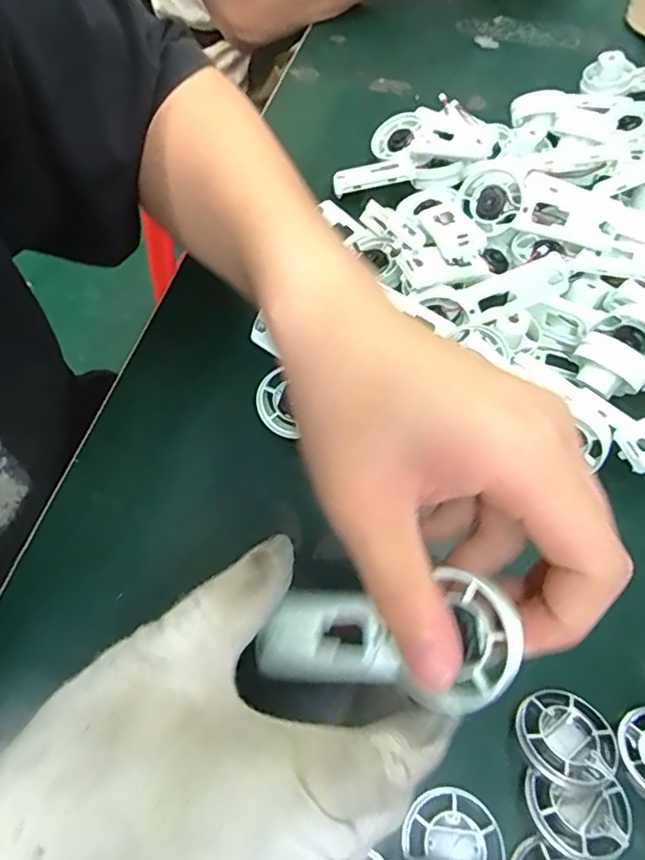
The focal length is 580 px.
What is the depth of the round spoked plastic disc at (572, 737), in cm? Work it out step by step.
Endpoints: (516, 737), (615, 737)
Actual span ≈ 4.1 cm
Span in the image = 615 - 516 = 99 px
Depth = focal length · actual span / span in the image = 580 · 4.1 / 99 = 24.0 cm
